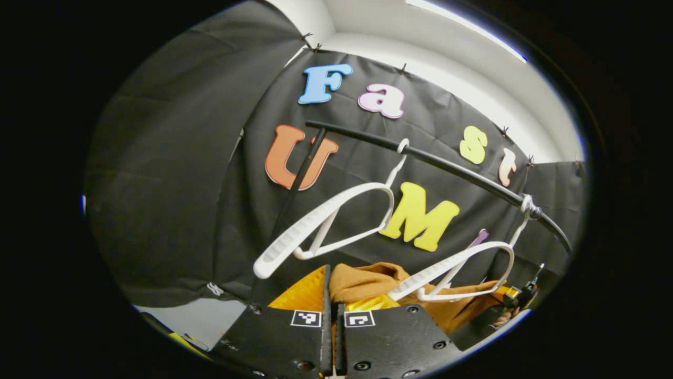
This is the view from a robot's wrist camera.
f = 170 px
depth at the brown garment at 368,276: 4.0 inches
camera depth of pixel 329,168: 27.4 inches
sensor-to-pixel 359,66 distance: 26.8 inches
lens-to-pixel 272,151 distance: 26.6 inches
Euclidean pixel 329,168–the brown garment at 368,276: 24.4 inches
